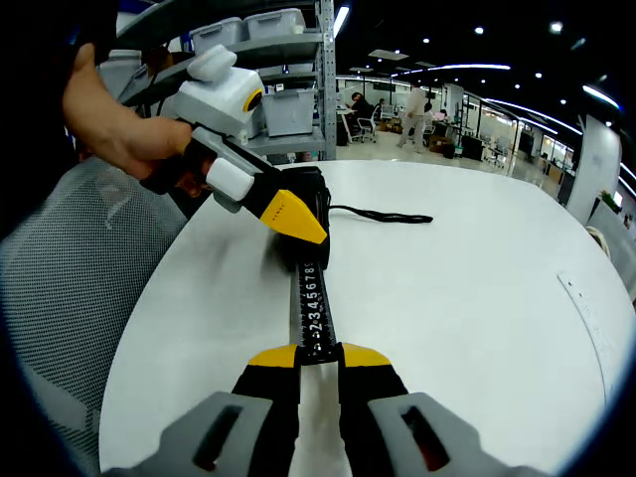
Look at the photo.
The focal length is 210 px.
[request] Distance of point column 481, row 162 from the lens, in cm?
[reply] 365.3cm
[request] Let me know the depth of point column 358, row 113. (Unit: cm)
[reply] 378.7cm
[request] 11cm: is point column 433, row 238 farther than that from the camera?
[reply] Yep
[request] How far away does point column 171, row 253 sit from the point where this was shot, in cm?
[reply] 23.4cm
